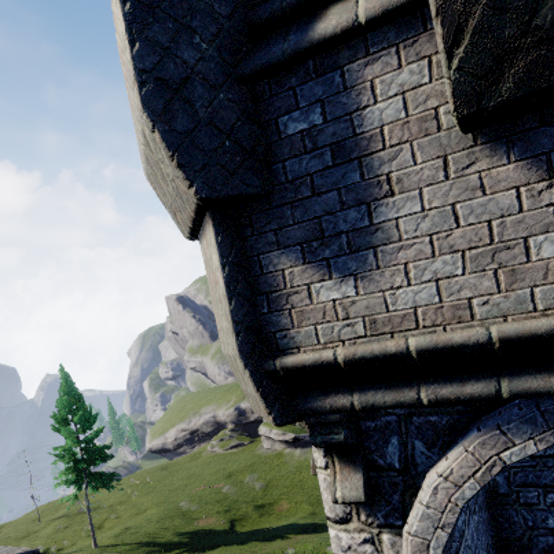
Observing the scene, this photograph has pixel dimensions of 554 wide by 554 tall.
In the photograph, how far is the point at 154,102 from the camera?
10.8ft

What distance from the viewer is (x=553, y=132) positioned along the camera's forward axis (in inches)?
97.6

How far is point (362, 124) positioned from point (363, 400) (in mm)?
1924

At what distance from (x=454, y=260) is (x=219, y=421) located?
225ft

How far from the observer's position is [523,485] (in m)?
6.31

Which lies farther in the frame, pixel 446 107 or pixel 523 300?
pixel 446 107

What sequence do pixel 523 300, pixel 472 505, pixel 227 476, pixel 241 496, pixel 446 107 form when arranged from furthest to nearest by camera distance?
1. pixel 227 476
2. pixel 241 496
3. pixel 472 505
4. pixel 446 107
5. pixel 523 300

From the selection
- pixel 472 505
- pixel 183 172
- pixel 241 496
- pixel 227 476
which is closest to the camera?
pixel 183 172

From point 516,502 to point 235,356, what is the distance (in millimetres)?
5958

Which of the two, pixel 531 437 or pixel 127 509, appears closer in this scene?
pixel 531 437

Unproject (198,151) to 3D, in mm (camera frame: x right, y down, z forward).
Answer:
(-513, -834, 3310)

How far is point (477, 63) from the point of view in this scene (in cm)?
237

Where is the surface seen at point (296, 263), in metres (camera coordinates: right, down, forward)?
(0.16, -0.08, 3.33)

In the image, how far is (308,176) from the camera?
3269 millimetres

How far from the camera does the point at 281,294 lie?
340 cm

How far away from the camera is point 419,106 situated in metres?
2.87

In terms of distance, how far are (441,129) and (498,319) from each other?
1.24 m

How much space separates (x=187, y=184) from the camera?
329 cm

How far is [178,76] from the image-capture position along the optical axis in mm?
3351

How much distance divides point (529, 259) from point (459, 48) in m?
1.21

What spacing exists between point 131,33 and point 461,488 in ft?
12.7

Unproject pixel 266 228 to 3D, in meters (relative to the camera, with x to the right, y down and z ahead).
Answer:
(-0.06, -0.34, 3.45)

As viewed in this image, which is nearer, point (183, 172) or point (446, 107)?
point (446, 107)
